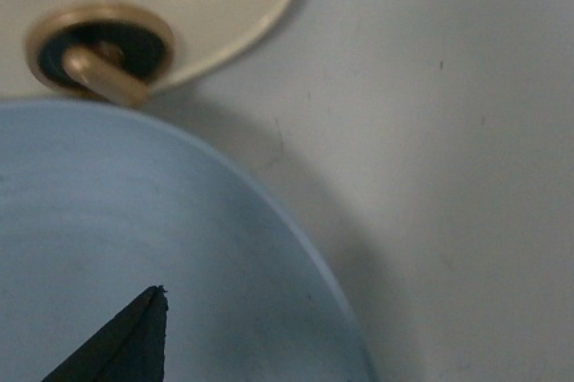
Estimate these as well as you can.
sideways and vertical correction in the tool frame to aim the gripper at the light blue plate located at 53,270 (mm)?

left: 94 mm, down: 44 mm

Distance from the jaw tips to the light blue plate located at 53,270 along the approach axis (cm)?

5.6 cm

